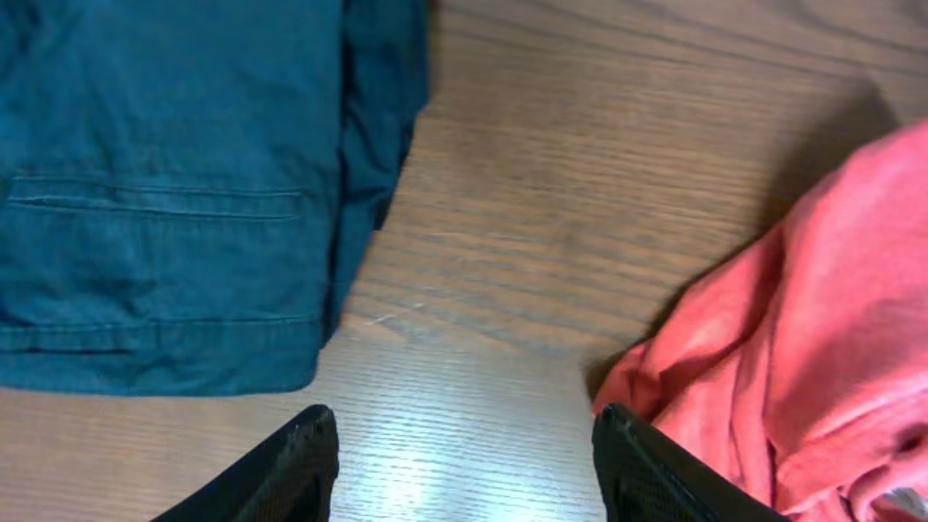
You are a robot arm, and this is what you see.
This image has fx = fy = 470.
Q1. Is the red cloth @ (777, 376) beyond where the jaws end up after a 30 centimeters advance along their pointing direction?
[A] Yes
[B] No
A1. [B]

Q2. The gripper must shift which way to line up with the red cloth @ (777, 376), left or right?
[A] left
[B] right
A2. [B]

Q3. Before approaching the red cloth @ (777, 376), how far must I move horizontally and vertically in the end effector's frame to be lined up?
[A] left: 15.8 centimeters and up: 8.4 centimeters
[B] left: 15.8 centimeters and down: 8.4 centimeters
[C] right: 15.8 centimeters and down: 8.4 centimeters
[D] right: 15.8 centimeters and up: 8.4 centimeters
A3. [C]

